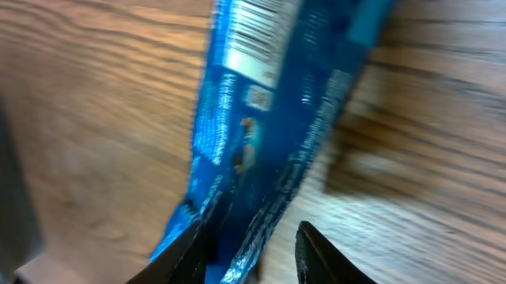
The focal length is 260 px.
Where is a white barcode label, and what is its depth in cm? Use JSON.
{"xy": [264, 16], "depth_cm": 9.5}
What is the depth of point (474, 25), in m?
0.071
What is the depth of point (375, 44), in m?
0.083
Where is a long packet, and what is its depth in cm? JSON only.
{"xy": [290, 46], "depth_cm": 9.1}
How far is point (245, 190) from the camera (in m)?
0.104
